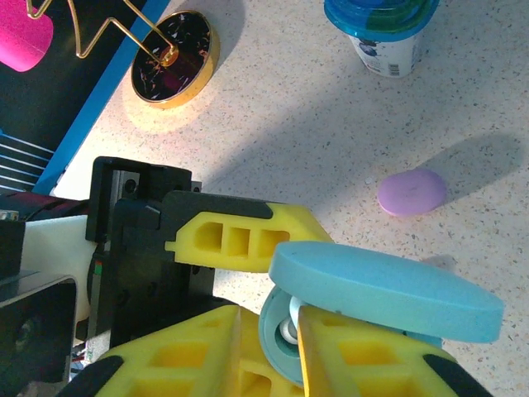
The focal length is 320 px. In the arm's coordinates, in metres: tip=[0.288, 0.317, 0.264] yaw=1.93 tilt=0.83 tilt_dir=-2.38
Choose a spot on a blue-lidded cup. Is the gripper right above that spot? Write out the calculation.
Blue-lidded cup: pixel (384, 29)
Spot straight below the gripper: (285, 319)
Offset right in the picture ≈ 0.043 m
Offset up in the picture ≈ 0.220 m
Picture right, in the arm's axes = (cos(yaw), sin(yaw)) = (cos(1.93), sin(1.93)) = (-0.352, 0.936)
Picture up, in the arm's axes = (-sin(yaw), cos(yaw)) = (-0.936, -0.352)
Move = offset right × picture right + offset up × picture up = 0.043 × (-0.352, 0.936) + 0.220 × (-0.936, -0.352) = (-0.221, -0.037) m
Goal = tip + move = (0.288, 0.317) + (-0.221, -0.037) = (0.067, 0.280) m
Distance to move = √((-0.221)² + (-0.037)²) = 0.224 m
Lined up (within 0.02 m)? 0.224 ≥ 0.02, so no
